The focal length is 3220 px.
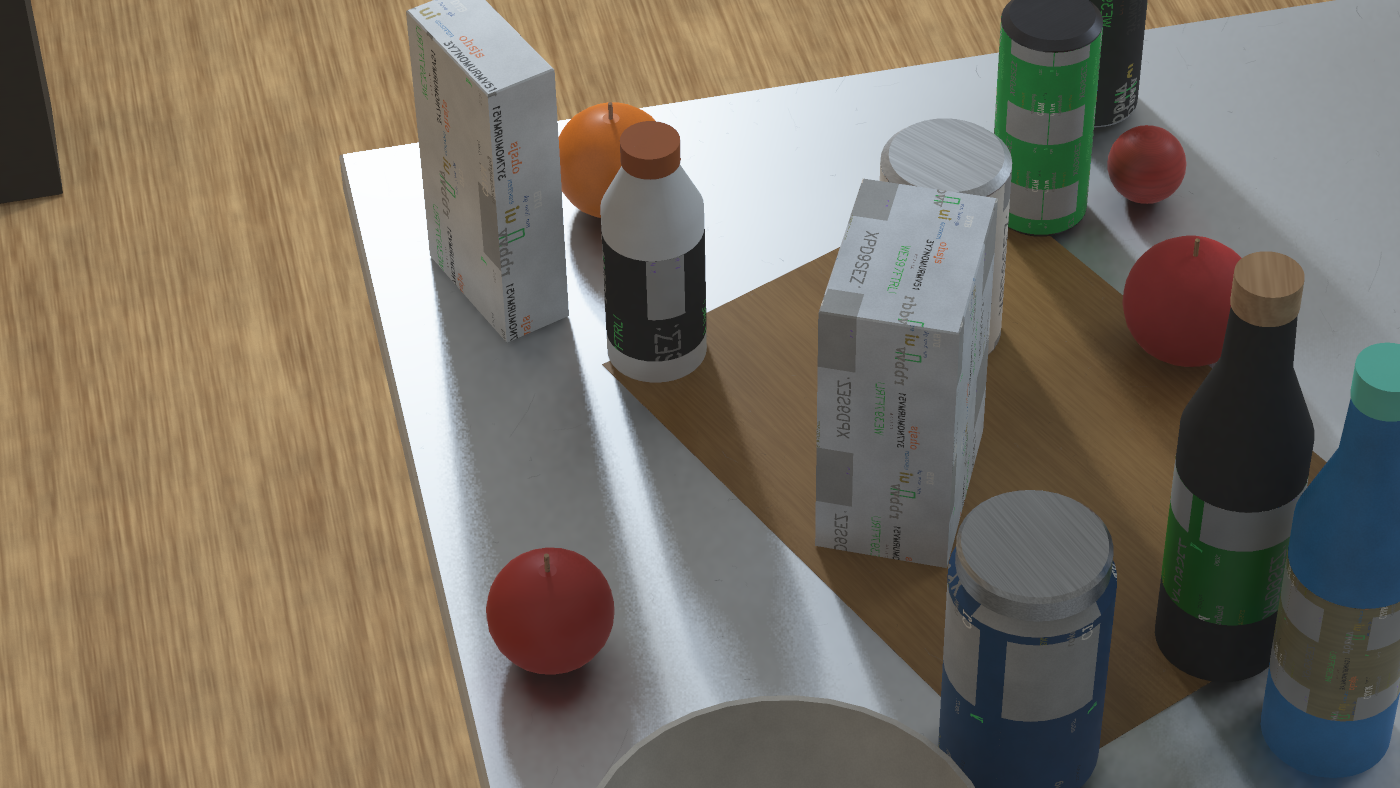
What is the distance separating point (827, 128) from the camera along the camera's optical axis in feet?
5.977

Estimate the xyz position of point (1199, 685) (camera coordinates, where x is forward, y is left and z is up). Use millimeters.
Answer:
(1518, -236, -137)

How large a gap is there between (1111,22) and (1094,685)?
0.478 metres

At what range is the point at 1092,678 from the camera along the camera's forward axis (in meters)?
1.416

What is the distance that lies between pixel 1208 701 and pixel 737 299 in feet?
1.176

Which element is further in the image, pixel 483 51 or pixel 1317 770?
pixel 483 51

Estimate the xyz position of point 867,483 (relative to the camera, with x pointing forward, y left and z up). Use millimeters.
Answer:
(1547, -80, -43)

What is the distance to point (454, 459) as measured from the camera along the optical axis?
1635 mm

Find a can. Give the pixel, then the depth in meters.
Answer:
[1048,109], 1.685 meters

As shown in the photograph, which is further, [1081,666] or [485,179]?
[485,179]

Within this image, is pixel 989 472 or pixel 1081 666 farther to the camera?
pixel 989 472

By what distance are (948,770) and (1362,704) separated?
0.191 m

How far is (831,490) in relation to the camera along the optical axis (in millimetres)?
1557

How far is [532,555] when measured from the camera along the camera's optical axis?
1513 millimetres

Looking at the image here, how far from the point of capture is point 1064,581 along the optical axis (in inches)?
54.17

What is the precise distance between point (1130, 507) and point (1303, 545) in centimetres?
21.2

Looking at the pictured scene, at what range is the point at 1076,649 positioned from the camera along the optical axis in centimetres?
139.2

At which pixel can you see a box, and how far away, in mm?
(903, 371), 1491 mm

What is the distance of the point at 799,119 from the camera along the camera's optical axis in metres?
1.828
